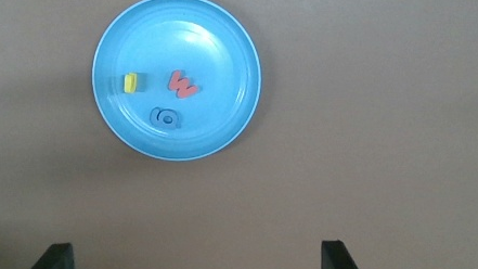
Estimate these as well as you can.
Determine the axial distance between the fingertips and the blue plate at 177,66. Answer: Approximately 13.8 in
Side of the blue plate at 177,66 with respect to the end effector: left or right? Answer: Left
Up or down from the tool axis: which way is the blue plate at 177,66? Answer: Up
